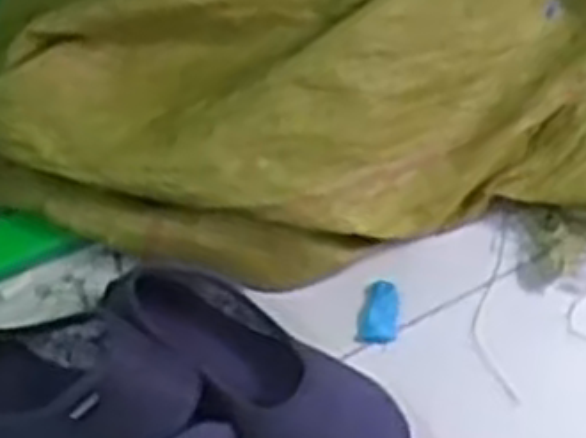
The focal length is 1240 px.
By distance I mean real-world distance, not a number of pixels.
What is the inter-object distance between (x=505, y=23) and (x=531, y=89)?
0.204 feet

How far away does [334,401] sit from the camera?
885 millimetres

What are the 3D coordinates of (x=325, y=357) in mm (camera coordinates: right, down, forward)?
(25, 103, 933)

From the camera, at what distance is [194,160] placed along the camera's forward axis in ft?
3.086

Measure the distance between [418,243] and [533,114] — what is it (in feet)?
0.455

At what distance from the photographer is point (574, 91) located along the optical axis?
98.2 cm

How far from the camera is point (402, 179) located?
97.1 centimetres

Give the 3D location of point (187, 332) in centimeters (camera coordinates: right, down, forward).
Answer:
(-7.6, 8.2, 93.0)

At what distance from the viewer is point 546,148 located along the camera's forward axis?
38.51 inches

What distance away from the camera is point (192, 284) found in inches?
37.57

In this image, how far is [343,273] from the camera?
983 millimetres

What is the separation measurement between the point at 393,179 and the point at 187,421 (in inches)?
9.59

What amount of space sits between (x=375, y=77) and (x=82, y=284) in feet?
0.935

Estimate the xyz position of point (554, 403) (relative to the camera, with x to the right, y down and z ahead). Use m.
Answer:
(0.194, 0.138, 0.917)

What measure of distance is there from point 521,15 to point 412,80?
0.399 ft

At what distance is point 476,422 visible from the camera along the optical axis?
901 millimetres

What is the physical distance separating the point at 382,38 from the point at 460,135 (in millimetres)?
111

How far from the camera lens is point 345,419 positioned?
0.872 meters
